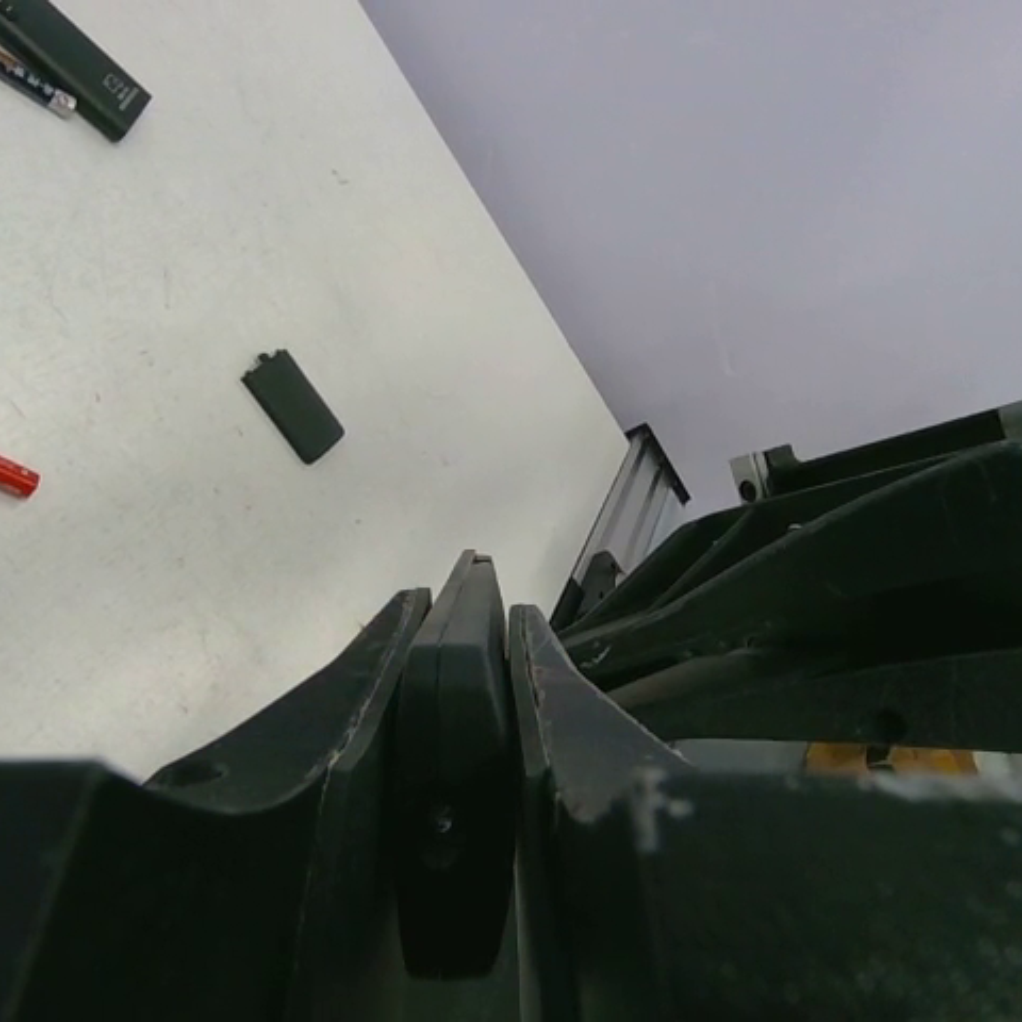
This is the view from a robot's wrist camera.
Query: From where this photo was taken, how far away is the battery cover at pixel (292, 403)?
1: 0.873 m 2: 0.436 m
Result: 2
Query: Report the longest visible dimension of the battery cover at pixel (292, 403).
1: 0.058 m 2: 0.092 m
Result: 1
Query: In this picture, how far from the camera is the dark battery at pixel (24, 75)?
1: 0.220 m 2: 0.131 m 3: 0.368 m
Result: 3
